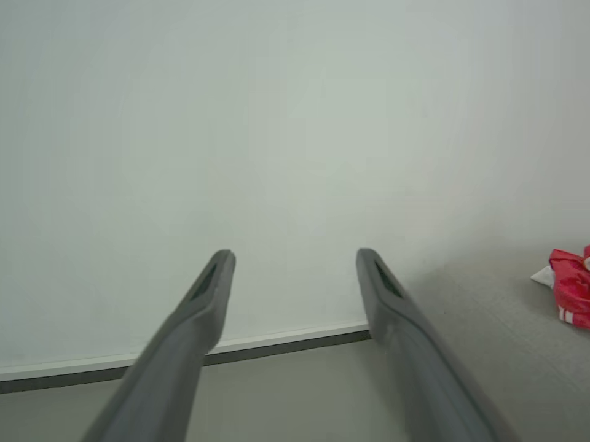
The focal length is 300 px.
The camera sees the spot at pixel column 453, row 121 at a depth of 608mm.
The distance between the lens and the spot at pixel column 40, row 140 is 413mm.
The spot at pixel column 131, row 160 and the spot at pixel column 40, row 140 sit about 123mm from each other.
